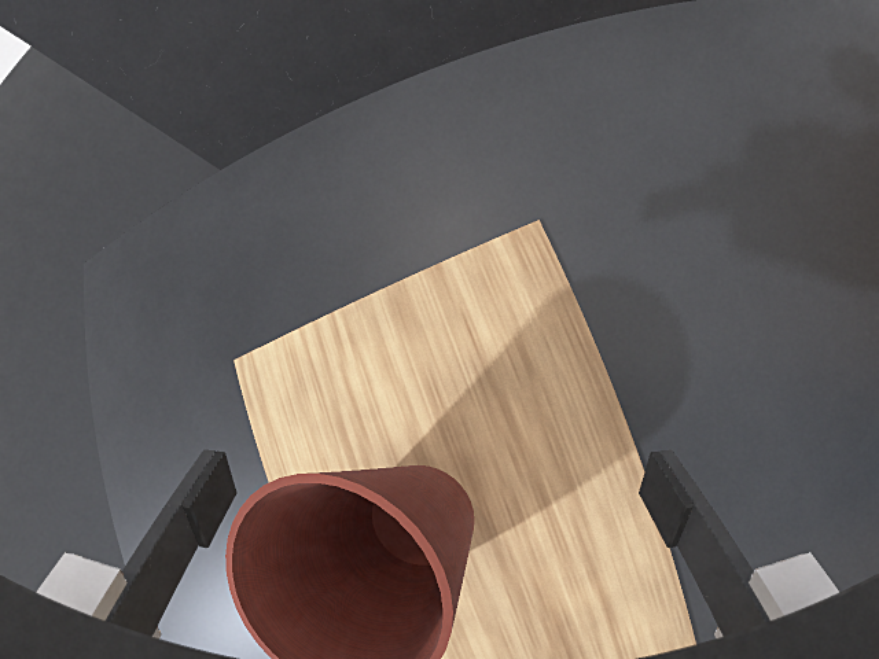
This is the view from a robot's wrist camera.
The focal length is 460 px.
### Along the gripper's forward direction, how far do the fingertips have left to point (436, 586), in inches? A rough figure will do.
2 in.

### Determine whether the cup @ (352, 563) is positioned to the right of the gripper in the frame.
No.

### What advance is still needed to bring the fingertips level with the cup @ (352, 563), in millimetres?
66 mm.

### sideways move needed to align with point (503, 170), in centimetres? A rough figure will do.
4 cm to the right.

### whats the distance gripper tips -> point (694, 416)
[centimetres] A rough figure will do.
17 cm.

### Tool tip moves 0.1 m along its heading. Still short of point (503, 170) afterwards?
Yes.

